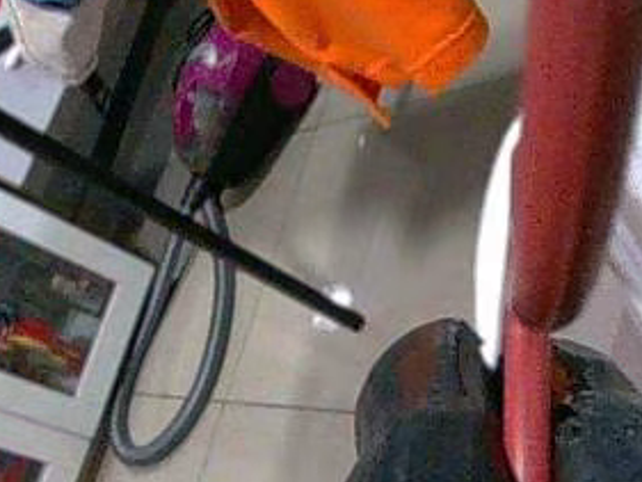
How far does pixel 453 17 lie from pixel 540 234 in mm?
516

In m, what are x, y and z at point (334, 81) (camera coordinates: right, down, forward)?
(0.012, -0.116, 0.680)

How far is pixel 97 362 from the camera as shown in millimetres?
1678

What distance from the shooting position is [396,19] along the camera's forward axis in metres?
0.563

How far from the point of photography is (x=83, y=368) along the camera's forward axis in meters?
1.673

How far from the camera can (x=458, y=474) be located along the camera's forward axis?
66mm

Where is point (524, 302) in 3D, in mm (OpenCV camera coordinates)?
(16, 5, 69)

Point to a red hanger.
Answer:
[602,23]

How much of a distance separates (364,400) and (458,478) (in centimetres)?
2.2

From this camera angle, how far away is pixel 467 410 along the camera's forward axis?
2.88 inches

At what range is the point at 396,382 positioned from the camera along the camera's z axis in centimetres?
8.2

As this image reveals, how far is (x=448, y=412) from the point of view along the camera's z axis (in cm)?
7.3

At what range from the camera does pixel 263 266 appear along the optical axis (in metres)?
1.233
